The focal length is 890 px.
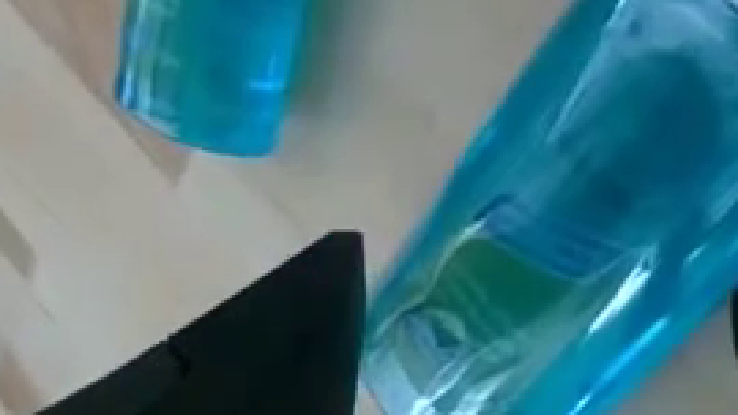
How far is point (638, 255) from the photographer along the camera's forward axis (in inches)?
3.50

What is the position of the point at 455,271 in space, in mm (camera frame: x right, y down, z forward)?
(10, 7, 101)

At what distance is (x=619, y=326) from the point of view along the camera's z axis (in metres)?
0.09

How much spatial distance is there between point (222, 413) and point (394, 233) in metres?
0.07

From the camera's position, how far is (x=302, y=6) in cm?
12.7

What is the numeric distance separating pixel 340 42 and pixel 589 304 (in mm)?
56

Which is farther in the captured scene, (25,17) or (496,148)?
(25,17)

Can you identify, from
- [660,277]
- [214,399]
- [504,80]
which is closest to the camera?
[214,399]

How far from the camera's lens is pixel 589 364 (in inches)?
3.73

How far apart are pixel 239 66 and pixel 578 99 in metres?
0.05

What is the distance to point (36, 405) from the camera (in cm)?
20.1

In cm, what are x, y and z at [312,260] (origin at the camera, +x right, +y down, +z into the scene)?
(-0.6, 0.6, 9.7)

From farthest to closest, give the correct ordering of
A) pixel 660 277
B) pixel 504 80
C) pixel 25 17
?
pixel 25 17 → pixel 504 80 → pixel 660 277

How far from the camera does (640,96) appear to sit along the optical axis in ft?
0.28

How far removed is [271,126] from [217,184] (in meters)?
0.02

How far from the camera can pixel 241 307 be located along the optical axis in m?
0.09

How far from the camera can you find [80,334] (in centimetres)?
18.5

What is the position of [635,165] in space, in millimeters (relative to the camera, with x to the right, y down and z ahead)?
(27, -4, 87)

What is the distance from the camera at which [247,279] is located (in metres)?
0.15

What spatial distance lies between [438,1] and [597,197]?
40mm

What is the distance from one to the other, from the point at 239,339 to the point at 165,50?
0.196 feet

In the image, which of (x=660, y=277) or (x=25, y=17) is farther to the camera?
(x=25, y=17)

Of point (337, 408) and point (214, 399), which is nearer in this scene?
point (214, 399)
